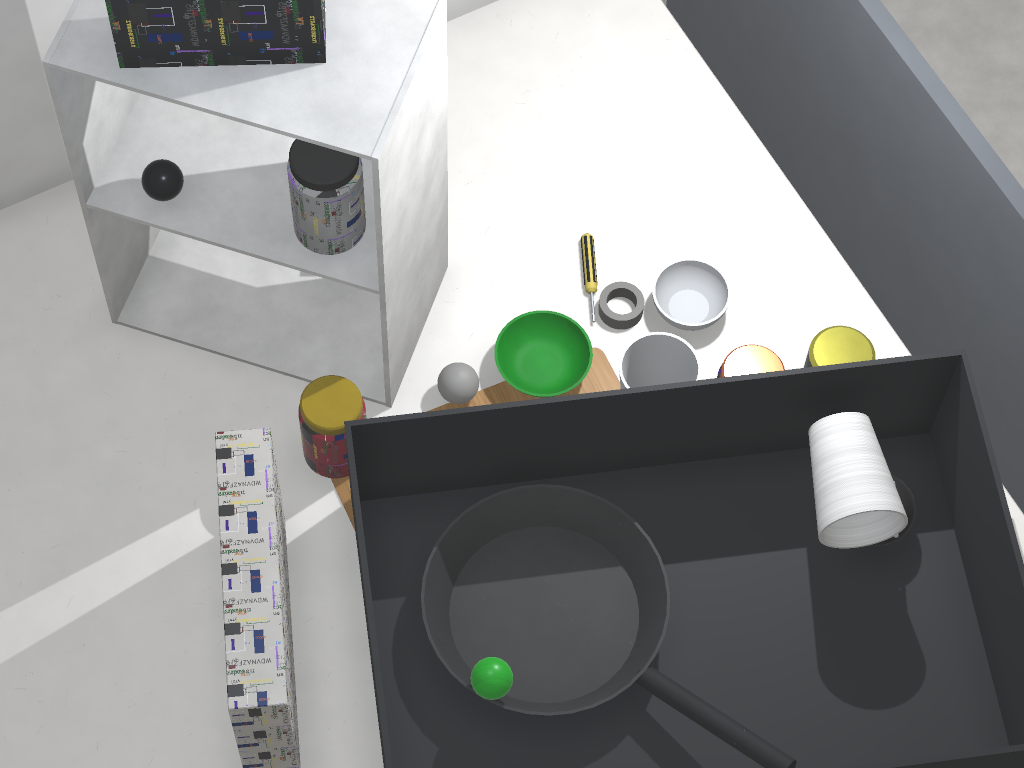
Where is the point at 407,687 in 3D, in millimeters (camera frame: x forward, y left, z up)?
(2191, 101, -292)

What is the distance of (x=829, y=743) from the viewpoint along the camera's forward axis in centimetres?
217.4

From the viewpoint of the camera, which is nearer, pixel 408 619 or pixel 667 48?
pixel 408 619

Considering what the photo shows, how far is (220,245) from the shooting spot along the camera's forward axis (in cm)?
215.7

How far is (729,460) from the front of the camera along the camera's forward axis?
7.589 feet

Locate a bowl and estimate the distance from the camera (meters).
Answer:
(691, 294), 2.405 meters

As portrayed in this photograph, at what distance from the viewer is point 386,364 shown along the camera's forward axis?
2.26 m

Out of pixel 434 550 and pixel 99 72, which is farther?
pixel 434 550

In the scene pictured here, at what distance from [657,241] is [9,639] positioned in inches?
31.18

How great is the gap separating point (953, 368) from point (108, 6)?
0.88m

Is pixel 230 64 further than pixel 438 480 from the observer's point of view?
No

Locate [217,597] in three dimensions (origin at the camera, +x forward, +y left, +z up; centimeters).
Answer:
(223.6, 28.9, -21.0)

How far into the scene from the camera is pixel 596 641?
2213mm

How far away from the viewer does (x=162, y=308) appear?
93.72 inches

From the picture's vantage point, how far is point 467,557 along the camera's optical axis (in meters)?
2.25

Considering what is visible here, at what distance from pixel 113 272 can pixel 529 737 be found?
24.93 inches

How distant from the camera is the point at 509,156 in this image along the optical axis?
2.49 m

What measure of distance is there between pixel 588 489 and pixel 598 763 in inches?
11.30
